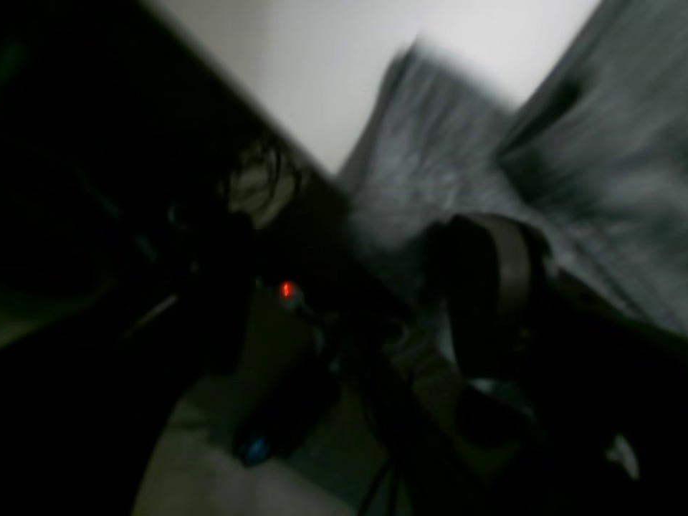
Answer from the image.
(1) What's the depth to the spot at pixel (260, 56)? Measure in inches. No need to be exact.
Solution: 4 inches
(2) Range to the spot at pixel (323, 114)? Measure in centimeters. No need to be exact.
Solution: 12 centimeters
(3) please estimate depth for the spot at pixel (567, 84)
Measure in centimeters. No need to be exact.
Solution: 13 centimeters
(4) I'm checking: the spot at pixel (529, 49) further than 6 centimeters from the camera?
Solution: yes
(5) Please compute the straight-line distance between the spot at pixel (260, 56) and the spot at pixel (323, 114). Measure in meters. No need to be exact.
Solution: 0.02 meters
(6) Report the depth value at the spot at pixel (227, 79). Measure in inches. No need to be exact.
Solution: 4 inches
